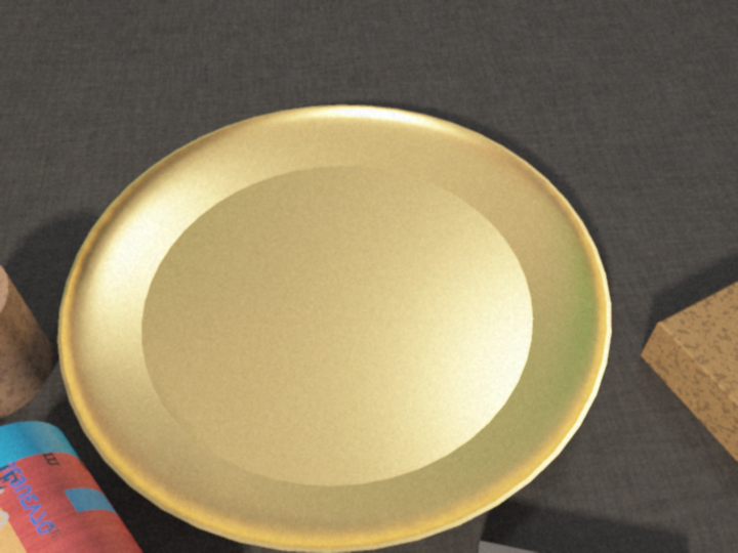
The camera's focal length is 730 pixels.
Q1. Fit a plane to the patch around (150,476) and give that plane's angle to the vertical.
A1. Approximately 57 deg

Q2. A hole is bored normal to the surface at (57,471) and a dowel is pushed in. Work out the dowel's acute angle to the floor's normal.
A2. Approximately 47 deg

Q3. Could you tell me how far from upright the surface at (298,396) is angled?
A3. Approximately 90 deg

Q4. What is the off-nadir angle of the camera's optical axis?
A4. Approximately 38 deg

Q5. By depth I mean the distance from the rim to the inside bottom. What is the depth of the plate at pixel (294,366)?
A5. Approximately 1.5 cm

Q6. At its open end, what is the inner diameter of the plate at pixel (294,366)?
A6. Approximately 22.3 cm

